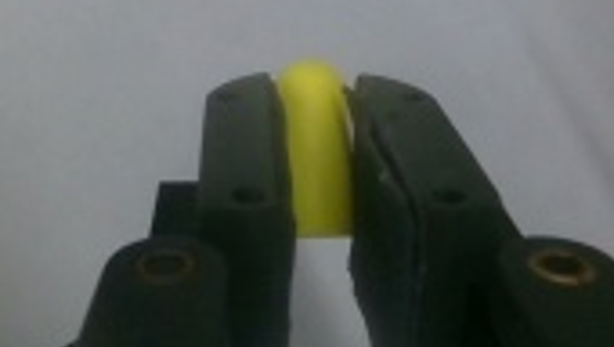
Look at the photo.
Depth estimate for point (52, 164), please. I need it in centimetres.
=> ~16.2 centimetres
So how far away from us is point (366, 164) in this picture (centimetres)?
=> ~8.8 centimetres
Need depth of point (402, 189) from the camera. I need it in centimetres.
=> ~8.0 centimetres
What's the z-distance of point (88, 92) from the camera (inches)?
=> ~6.5 inches
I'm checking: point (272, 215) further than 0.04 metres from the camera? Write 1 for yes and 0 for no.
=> 1
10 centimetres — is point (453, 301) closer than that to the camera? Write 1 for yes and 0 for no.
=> 1
